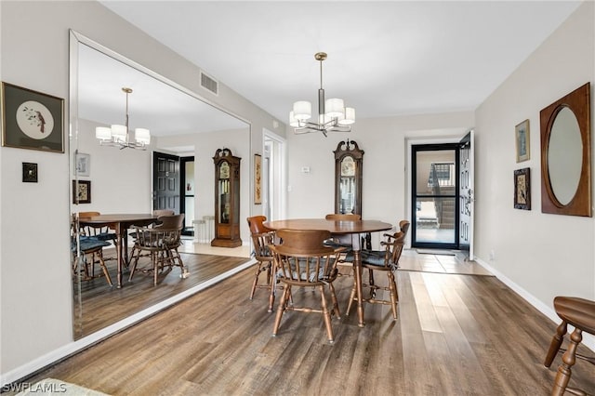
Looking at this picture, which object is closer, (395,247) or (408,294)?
(395,247)

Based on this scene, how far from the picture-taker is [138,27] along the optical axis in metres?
2.45

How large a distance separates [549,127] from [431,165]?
3293 mm

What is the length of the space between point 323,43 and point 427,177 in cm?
407

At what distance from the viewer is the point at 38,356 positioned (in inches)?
68.1

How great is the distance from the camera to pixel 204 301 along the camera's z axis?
2.88 meters

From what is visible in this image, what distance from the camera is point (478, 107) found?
4668 mm

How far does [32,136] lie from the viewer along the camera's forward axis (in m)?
1.70

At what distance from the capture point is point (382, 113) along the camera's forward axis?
5.14m

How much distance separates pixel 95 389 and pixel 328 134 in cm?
497

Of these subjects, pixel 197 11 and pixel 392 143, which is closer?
pixel 197 11

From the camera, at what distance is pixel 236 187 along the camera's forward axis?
4422mm

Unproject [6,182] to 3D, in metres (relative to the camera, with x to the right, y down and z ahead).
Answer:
(-1.64, -0.09, 1.58)

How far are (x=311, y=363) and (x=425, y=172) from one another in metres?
4.99

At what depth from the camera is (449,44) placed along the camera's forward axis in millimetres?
2725

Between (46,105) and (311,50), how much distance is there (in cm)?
221

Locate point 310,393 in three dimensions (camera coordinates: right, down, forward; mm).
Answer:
(69, 1070, 1534)

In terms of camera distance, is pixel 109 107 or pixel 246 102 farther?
pixel 246 102

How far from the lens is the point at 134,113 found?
8.71 ft

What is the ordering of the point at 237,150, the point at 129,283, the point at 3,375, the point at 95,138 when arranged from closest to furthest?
the point at 3,375 → the point at 95,138 → the point at 129,283 → the point at 237,150

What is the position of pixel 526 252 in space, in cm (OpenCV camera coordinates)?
(244, 58, 298)

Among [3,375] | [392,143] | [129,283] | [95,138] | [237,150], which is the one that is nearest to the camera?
[3,375]

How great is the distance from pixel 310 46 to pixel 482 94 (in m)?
2.93
